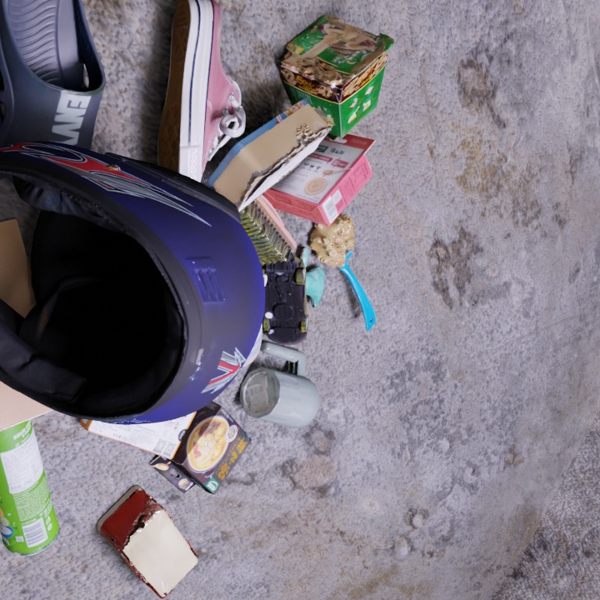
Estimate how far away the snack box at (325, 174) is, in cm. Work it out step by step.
Edge pixels: (291, 214), (373, 140)
True size: about 15.1 cm
Size in the image = sqrt((373 - 291)^2 + (214 - 140)^2) = 110 px
Focal length: about 760 px
Depth = focal length * true size / size in the image = 760 * 15.1 / 110 = 104.3 cm
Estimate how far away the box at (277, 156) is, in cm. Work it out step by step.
Edge pixels: (218, 193), (321, 111)
True size: about 16.3 cm
Size in the image = sqrt((321 - 218)^2 + (193 - 111)^2) = 132 px
Depth = focal length * true size / size in the image = 760 * 16.3 / 132 = 93.8 cm
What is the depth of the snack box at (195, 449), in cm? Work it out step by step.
Edge pixels: (236, 421), (175, 486)
True size: about 13.2 cm
Size in the image = sqrt((236 - 175)^2 + (486 - 421)^2) = 89 px
Depth = focal length * true size / size in the image = 760 * 13.2 / 89 = 112.7 cm
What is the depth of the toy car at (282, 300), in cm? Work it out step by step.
Edge pixels: (292, 255), (293, 344)
True size: about 13.1 cm
Size in the image = sqrt((293 - 292)^2 + (344 - 255)^2) = 89 px
Depth = focal length * true size / size in the image = 760 * 13.1 / 89 = 111.9 cm
